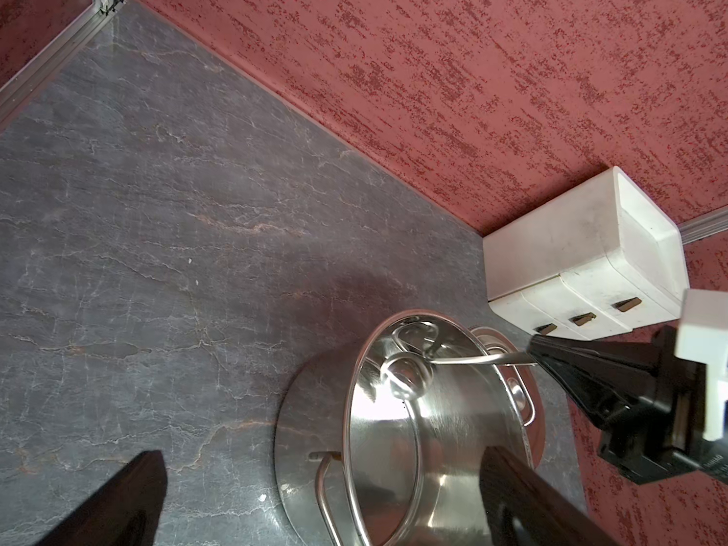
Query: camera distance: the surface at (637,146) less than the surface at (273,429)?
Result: nope
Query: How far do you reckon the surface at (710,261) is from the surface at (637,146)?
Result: about 0.321 m
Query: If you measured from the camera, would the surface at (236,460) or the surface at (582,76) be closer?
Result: the surface at (236,460)
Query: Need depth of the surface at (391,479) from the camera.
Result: about 0.470 m
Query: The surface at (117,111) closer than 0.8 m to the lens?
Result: yep
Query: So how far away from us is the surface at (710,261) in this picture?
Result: about 0.807 m
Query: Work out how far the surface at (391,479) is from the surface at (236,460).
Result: about 0.226 m
